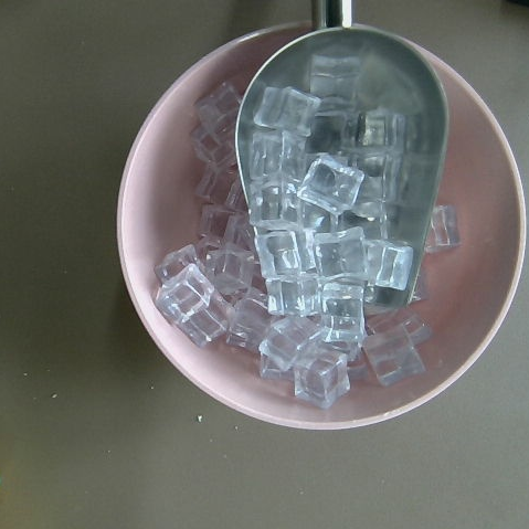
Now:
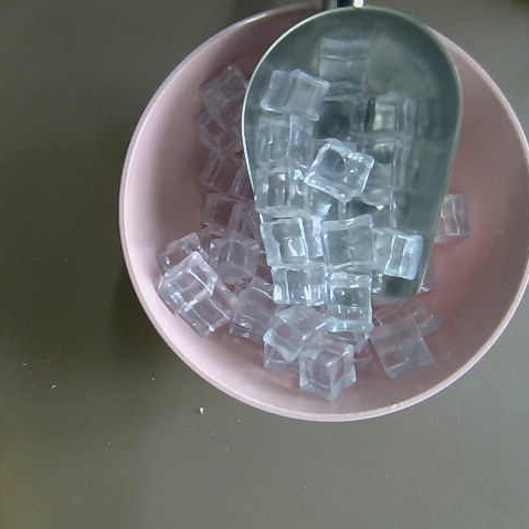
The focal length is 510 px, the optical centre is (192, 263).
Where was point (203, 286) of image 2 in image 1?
[200, 297]
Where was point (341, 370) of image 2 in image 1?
[335, 379]
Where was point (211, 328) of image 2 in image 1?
[208, 338]
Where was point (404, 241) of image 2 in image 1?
[395, 252]
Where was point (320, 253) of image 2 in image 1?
[313, 265]
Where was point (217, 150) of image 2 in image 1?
[212, 164]
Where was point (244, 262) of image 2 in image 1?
[240, 273]
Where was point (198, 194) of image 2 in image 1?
[194, 206]
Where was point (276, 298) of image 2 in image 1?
[271, 309]
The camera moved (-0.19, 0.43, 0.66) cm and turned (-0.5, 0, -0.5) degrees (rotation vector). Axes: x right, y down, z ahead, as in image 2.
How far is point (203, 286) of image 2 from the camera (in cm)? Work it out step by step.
In image 1: (200, 297)
Lens distortion: small
Corrected for the turn = (200, 297) rotated by (0.5, 0, 0.5) degrees = (200, 293)
Disparity in y = 293 - 286 = 7 px, too small to triangulate
Depth ~ 27.4 cm
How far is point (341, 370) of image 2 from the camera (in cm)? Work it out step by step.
In image 1: (335, 379)
Lens distortion: small
Corrected for the turn = (335, 379) rotated by (0.5, 0, 0.5) degrees = (334, 376)
Disparity in x = 334 - 341 = -7 px, too small to triangulate
Depth ~ 26.4 cm
